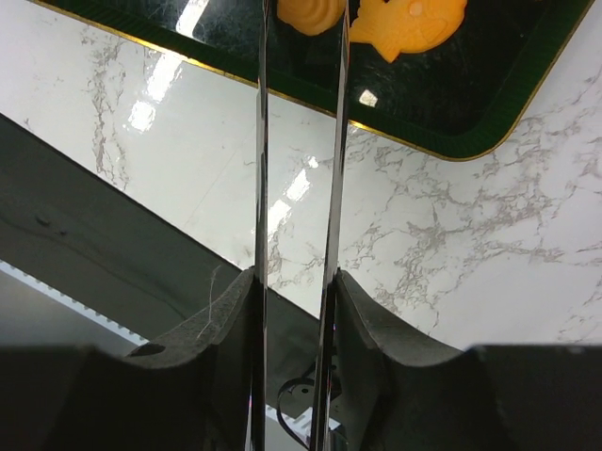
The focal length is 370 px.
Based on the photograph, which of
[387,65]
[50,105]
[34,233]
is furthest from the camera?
[34,233]

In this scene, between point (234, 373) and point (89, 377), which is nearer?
point (89, 377)

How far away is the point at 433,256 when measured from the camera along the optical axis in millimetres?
280

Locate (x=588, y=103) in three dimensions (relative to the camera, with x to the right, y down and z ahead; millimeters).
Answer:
(177, -76, 226)

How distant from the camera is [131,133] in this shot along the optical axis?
24.9cm

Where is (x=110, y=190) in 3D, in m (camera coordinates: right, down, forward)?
(-0.140, -0.026, 0.268)

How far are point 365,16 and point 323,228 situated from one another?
13.9cm

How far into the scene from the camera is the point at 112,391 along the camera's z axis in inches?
1.40

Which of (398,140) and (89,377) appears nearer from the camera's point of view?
(89,377)

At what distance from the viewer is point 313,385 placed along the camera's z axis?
1.108ft

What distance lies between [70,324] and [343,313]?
32.1 cm

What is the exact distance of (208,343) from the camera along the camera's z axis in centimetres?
7.7

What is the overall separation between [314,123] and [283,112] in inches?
0.84

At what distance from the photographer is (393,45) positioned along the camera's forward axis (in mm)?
201

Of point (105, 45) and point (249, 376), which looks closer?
point (249, 376)

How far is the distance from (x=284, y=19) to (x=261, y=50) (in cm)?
2.2

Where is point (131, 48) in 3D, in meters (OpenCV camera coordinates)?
(-0.105, -0.109, 0.225)

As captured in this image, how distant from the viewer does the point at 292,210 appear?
269 millimetres

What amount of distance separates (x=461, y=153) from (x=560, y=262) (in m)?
0.133

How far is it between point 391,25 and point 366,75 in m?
0.031

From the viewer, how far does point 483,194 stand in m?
0.256

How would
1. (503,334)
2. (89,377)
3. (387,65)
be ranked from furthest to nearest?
(503,334) > (387,65) > (89,377)

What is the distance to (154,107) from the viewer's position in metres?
0.241
